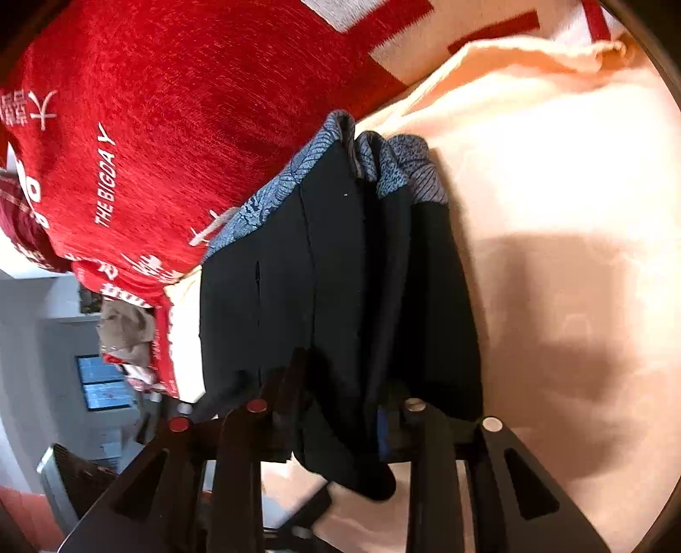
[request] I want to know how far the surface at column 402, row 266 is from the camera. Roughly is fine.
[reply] 0.11 metres
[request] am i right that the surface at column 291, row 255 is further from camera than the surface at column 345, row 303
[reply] yes
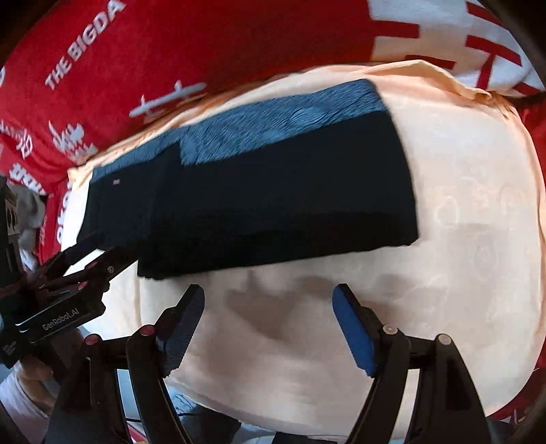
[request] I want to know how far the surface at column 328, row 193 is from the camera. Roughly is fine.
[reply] 0.15 metres
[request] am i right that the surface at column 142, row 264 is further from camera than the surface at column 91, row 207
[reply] no
